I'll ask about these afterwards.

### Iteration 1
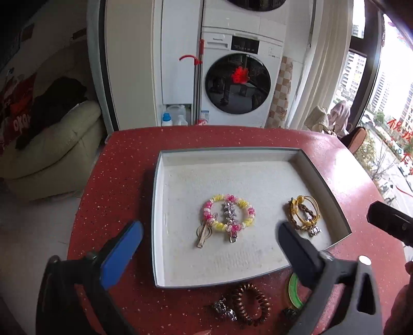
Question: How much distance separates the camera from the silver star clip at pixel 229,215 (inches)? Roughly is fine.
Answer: 8 inches

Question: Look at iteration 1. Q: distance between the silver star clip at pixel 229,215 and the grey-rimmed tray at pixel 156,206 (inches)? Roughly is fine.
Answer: 4 inches

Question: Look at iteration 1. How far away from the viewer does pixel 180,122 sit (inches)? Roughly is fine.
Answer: 43 inches


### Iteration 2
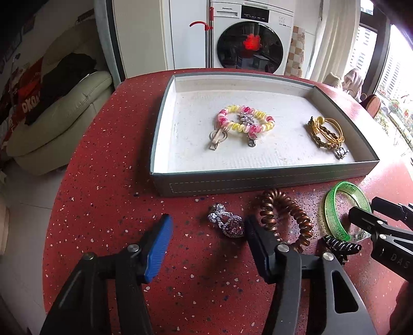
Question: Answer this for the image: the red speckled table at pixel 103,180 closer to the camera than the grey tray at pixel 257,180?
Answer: no

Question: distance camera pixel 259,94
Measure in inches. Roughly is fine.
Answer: 10 inches

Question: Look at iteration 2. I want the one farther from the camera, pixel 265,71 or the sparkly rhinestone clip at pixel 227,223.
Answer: pixel 265,71

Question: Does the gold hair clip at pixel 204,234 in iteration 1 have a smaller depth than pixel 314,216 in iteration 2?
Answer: no

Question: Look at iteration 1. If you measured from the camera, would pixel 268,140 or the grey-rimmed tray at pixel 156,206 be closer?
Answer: the grey-rimmed tray at pixel 156,206

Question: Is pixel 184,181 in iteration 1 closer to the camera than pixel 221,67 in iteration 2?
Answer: yes

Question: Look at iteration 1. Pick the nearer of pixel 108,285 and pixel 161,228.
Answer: pixel 108,285

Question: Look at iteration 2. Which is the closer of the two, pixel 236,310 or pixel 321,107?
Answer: pixel 236,310

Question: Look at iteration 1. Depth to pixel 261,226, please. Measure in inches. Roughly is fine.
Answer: 8 inches

